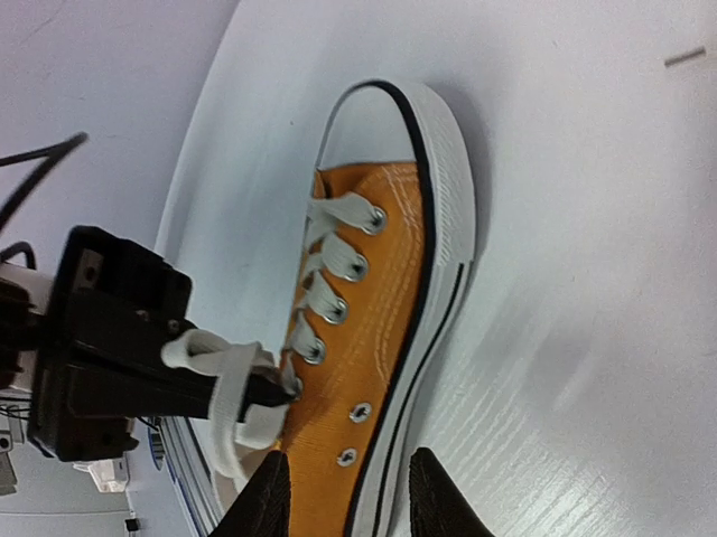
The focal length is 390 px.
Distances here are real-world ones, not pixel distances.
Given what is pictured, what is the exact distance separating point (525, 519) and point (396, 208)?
0.128 meters

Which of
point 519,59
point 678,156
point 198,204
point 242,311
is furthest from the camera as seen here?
point 198,204

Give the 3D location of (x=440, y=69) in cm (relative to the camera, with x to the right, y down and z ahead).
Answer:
(4.6, -10.1, 17.4)

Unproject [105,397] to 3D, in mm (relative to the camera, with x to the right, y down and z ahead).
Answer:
(-88, 46, 114)

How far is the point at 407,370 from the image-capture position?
0.143 metres

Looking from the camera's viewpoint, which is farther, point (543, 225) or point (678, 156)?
point (543, 225)

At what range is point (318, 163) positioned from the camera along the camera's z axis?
0.176m

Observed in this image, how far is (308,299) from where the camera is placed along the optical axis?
14.1 cm

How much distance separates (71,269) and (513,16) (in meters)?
0.227

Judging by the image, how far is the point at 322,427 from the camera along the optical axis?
130mm

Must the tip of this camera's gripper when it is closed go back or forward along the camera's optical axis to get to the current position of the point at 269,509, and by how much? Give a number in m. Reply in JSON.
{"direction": "back", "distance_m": 0.024}

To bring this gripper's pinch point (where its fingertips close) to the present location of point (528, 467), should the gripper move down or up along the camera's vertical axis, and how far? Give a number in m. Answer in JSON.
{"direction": "down", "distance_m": 0.022}

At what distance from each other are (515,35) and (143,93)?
0.541 meters

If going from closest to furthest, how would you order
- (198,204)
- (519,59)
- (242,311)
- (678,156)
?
(678,156)
(519,59)
(242,311)
(198,204)

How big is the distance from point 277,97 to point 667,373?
0.328 meters

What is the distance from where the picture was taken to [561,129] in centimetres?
12.5

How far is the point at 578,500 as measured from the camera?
0.334ft

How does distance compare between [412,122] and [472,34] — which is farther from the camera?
[472,34]

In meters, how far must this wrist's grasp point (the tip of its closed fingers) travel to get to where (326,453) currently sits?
0.041

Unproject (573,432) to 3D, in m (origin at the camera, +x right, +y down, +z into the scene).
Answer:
(0.077, 0.056, 0.110)

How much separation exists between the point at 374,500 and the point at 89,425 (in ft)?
0.417

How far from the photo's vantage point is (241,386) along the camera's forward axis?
123mm

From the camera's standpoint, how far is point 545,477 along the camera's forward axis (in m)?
0.114

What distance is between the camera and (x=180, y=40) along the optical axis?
473 millimetres

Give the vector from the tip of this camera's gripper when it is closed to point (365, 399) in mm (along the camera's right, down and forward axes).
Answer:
(3, -5, 38)

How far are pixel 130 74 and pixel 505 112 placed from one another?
548 millimetres

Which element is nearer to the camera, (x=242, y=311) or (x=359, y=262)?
(x=359, y=262)
